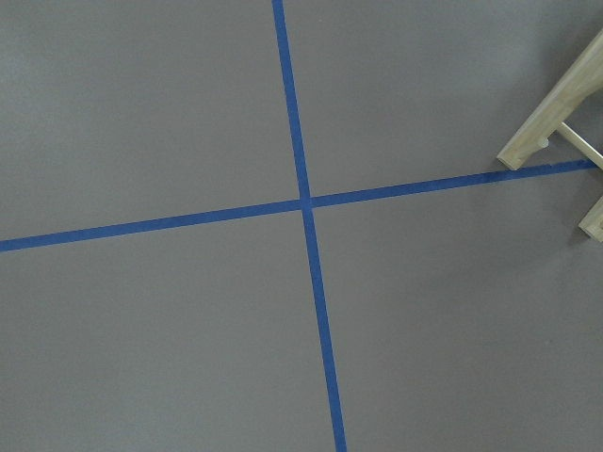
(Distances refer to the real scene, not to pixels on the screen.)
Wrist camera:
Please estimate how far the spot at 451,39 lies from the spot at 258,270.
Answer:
11.9 in
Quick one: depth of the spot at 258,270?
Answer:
17.1 in
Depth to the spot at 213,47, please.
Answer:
17.3 in
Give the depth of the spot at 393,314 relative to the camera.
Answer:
17.1 in
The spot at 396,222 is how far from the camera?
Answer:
17.3 in
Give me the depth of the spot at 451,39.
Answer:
17.3 in
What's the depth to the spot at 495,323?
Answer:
17.2 in
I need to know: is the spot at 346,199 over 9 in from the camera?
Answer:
yep
